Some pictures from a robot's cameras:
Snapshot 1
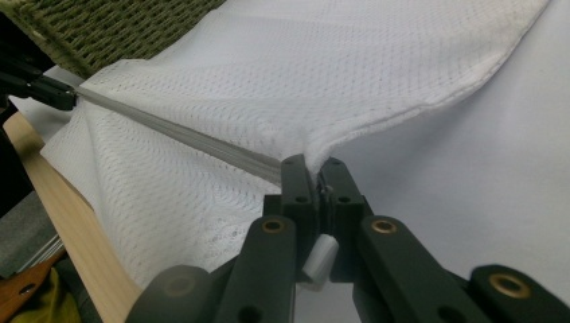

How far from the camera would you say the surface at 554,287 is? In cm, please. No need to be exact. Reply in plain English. Somewhere near 13 centimetres.
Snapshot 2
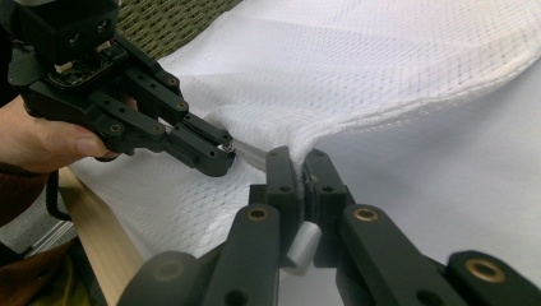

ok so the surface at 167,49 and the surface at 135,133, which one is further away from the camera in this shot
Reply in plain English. It's the surface at 167,49.
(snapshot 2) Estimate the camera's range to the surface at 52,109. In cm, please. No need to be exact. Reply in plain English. About 16 centimetres from the camera.
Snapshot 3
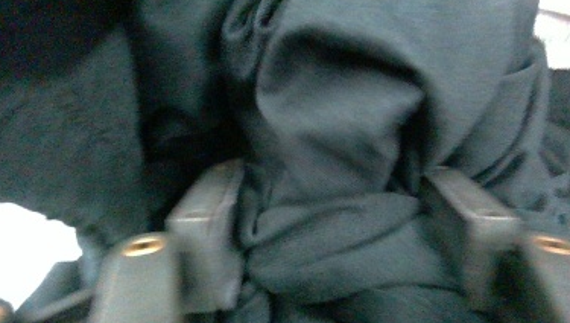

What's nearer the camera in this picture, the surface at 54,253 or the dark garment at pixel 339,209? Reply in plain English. That would be the dark garment at pixel 339,209.
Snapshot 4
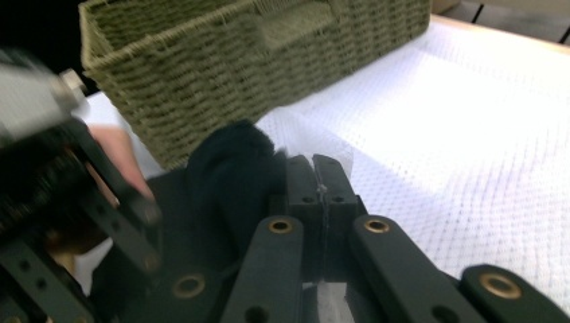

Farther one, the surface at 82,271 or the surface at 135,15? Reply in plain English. The surface at 135,15 is further away.
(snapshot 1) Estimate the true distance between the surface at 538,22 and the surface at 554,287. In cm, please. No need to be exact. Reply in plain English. Somewhere around 19 centimetres.
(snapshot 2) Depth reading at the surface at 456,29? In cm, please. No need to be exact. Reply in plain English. 24 centimetres or so.
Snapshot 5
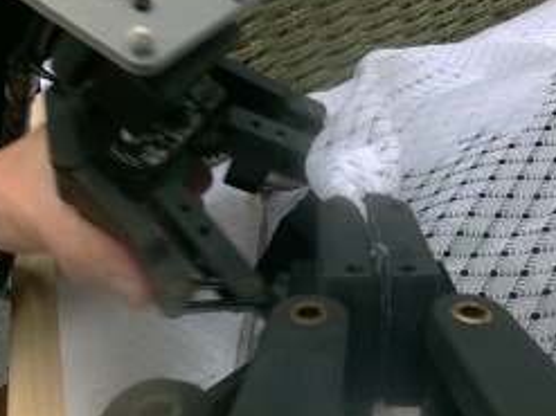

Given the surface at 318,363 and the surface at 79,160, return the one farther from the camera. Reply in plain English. Probably the surface at 79,160.
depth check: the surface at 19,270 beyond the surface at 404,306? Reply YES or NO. YES
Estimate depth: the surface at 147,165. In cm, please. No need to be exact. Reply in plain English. Roughly 16 centimetres.
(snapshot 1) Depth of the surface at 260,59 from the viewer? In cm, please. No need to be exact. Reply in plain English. The depth is 32 centimetres.
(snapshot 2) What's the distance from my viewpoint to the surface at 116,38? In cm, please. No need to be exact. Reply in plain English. Somewhere near 20 centimetres.
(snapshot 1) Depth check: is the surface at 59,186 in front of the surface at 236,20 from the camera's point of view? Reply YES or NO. YES
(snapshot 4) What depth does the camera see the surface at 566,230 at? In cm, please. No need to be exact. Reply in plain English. That's 18 centimetres.
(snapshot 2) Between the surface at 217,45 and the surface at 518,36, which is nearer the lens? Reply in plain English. I'd say the surface at 518,36.
